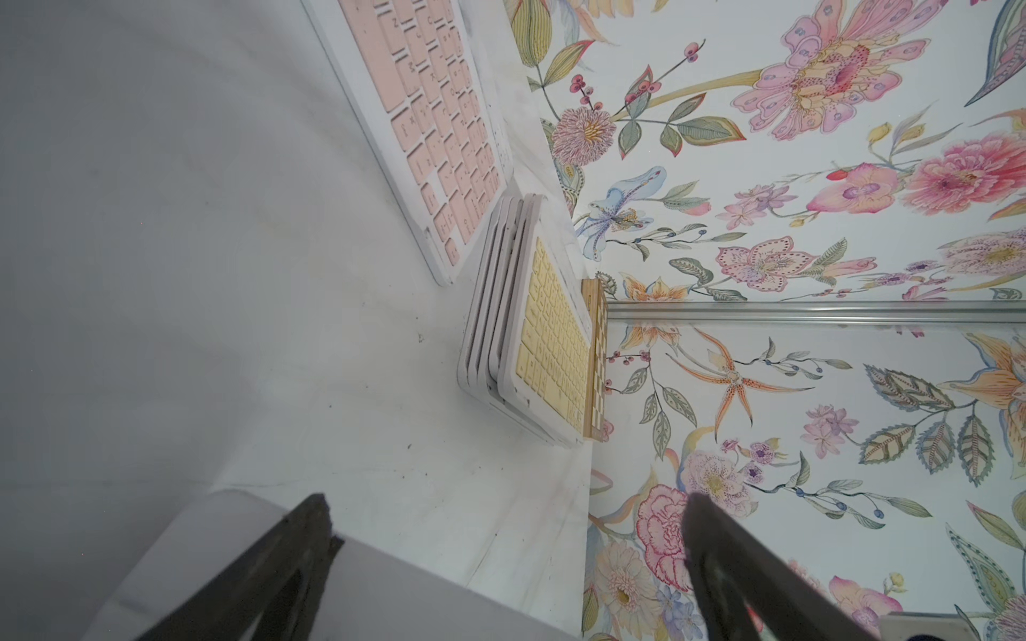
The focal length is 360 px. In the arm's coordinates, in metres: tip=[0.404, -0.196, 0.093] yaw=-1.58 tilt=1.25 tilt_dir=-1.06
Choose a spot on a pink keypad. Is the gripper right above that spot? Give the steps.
Pink keypad: pixel (433, 127)
Where the gripper would land: (292, 471)
Error right in the picture: about 0.079 m
Error up in the picture: about 0.149 m
Picture right, in the arm's axes = (cos(yaw), sin(yaw)) = (cos(-1.58), sin(-1.58)) = (-0.009, -1.000)
Picture up, in the arm's axes = (-sin(yaw), cos(yaw)) = (1.000, -0.009)
Move = error right * picture right + error up * picture up = 0.079 * (-0.009, -1.000) + 0.149 * (1.000, -0.009) = (0.148, -0.080) m
Target = tip + move = (0.404, -0.196) + (0.148, -0.080) = (0.552, -0.276) m
Distance to move = sqrt(0.148^2 + (-0.080)^2) = 0.168 m
Lined up (within 0.02 m)? 0.168 >= 0.02, so no
